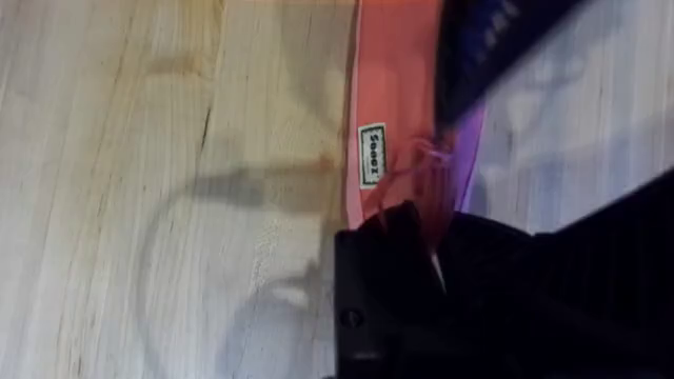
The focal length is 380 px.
Lengthwise, the small printed label at pixel (371, 132) comes in at around 33 mm.
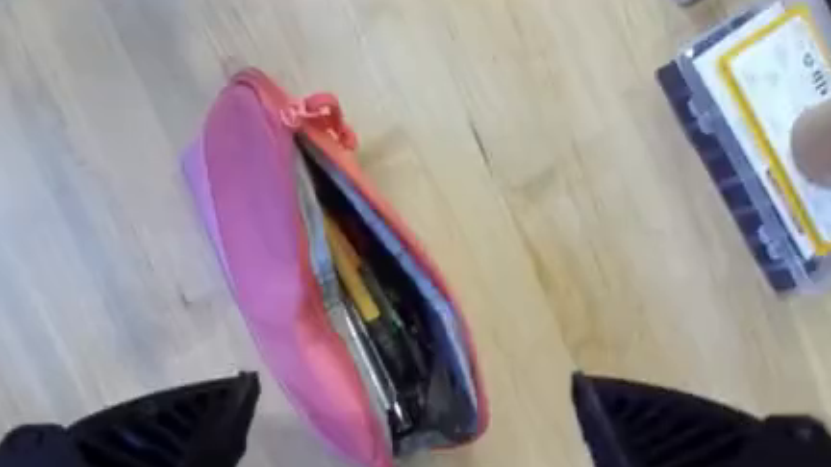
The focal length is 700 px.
Lengthwise, the bag at pixel (372, 273) comes in at around 222 mm.
